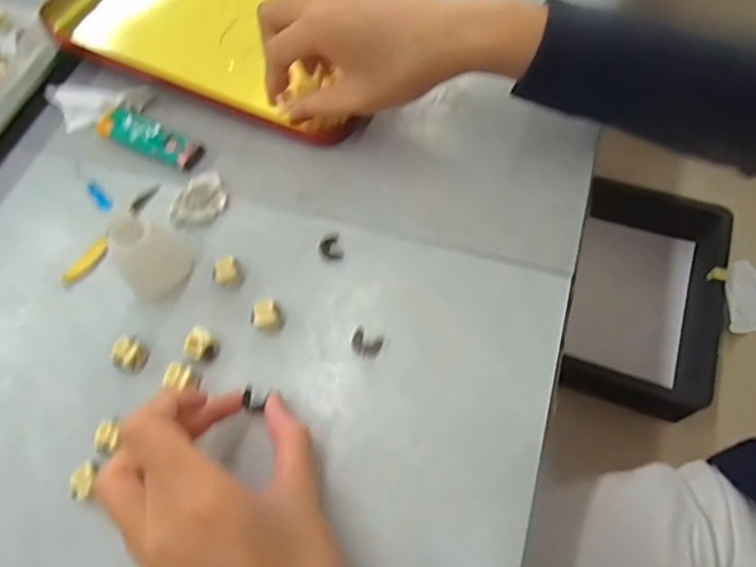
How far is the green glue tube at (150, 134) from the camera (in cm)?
38.2
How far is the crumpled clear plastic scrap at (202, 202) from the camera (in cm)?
35.2
